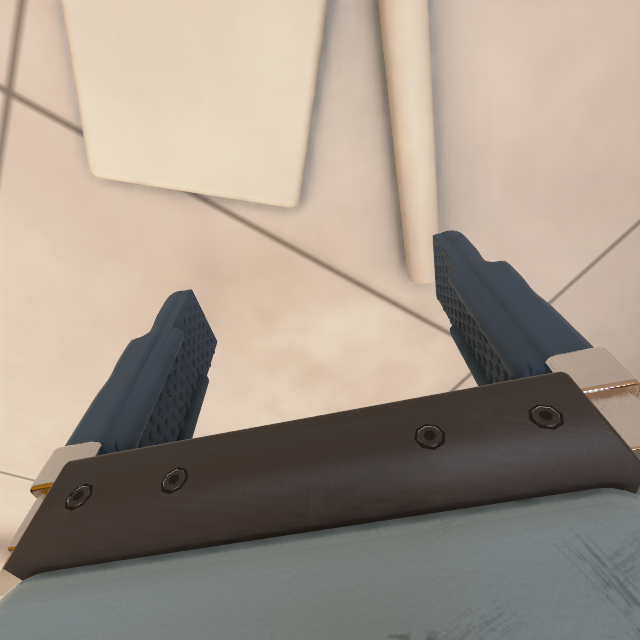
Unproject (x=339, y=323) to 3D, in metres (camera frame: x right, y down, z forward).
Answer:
(0.015, 0.003, 0.290)

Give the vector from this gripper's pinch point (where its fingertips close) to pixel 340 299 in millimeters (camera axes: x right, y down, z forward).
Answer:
(17, -4, 124)

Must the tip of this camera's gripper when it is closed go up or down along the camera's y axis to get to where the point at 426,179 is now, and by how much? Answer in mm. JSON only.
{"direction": "up", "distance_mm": 67}

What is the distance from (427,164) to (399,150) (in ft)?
0.056

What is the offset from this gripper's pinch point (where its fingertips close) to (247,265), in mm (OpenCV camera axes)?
(-48, -26, 106)

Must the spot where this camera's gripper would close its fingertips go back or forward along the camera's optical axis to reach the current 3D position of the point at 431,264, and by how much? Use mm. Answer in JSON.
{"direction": "forward", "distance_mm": 87}

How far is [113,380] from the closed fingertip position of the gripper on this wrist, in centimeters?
7.9

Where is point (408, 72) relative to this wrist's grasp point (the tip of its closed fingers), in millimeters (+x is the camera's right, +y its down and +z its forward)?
(44, -108, 28)

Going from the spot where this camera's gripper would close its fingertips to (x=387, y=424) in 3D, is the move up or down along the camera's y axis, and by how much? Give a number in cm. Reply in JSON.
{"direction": "down", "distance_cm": 2.9}

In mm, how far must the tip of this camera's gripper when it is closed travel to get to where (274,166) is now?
98

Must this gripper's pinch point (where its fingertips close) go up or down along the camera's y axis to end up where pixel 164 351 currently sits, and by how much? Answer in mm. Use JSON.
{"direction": "down", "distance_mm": 21}

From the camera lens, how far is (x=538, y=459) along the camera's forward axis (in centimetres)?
5.3

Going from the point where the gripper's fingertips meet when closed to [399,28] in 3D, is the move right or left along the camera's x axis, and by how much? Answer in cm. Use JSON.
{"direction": "right", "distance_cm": 3.8}

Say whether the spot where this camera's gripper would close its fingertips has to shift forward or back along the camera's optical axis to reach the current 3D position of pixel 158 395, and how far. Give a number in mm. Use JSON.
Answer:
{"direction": "back", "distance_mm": 47}

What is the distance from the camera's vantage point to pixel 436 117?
212 millimetres

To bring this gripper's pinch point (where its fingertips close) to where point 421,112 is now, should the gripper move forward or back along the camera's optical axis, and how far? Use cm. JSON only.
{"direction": "forward", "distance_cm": 3.8}

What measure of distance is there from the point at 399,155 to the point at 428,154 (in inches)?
0.61

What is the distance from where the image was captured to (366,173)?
0.746 ft

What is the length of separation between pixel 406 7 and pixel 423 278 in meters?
0.140

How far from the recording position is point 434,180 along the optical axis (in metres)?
0.213
